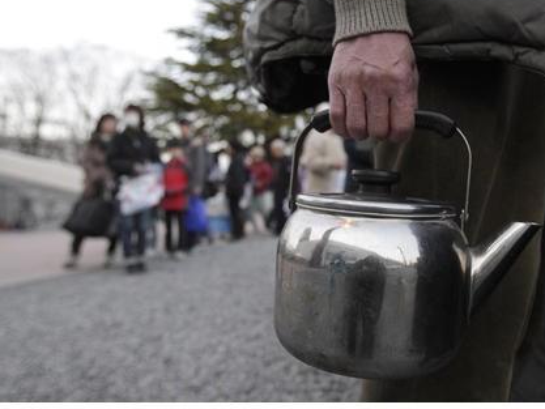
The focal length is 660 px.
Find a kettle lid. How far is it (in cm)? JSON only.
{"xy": [377, 200], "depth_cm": 72.4}
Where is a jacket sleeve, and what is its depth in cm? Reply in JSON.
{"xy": [369, 12], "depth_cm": 73.1}
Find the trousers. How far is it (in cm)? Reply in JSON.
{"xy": [495, 201], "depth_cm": 87.9}
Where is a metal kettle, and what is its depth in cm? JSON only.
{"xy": [382, 273], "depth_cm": 70.3}
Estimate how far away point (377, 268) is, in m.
0.703
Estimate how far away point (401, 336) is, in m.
0.707
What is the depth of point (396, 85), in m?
0.715
